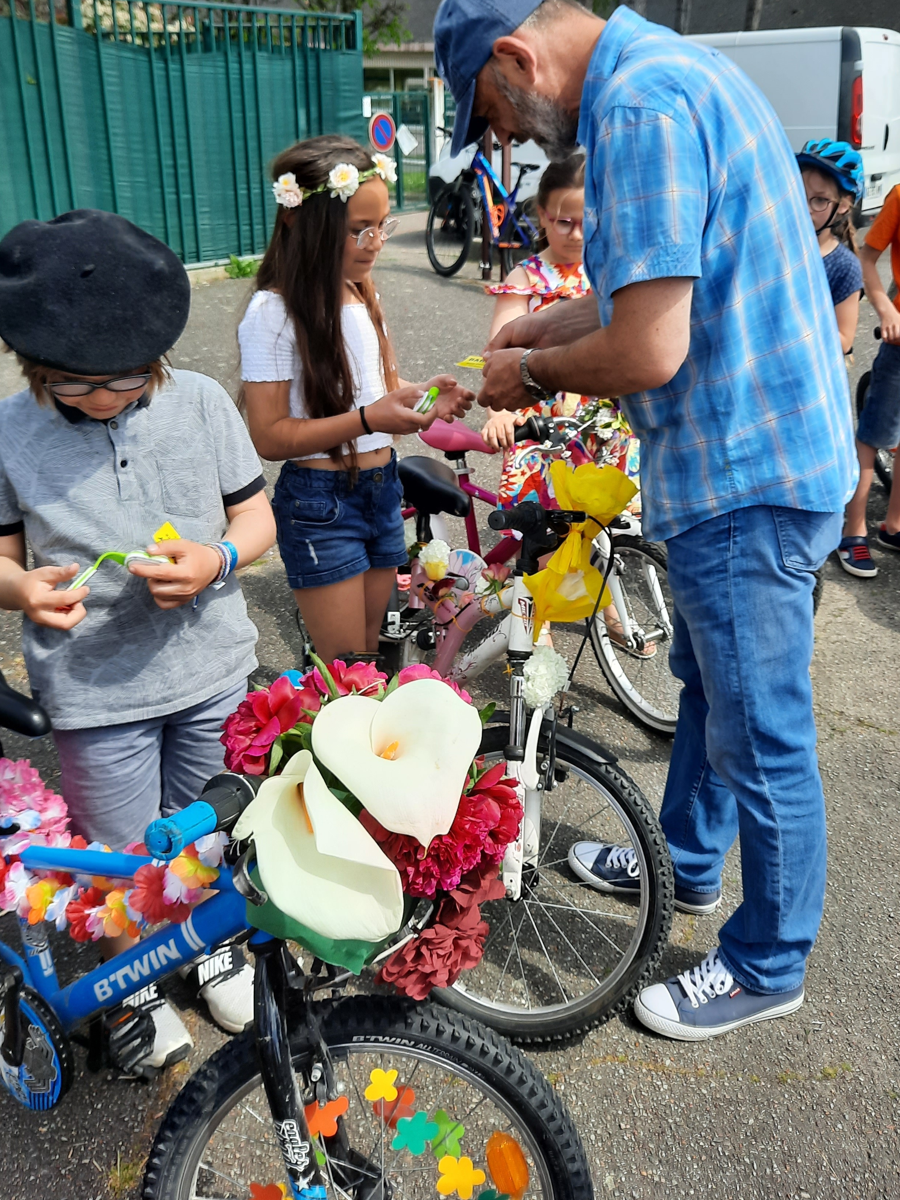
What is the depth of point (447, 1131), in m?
1.486
